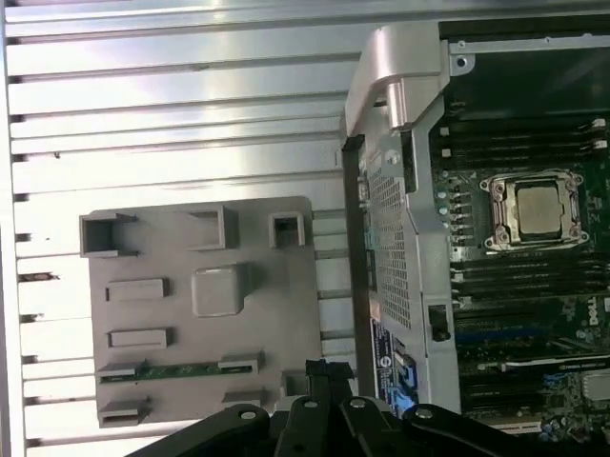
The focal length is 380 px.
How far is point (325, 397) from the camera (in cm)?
12.8
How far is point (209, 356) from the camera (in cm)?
36.0
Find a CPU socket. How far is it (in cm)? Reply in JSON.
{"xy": [535, 205], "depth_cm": 35.4}
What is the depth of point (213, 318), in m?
0.361
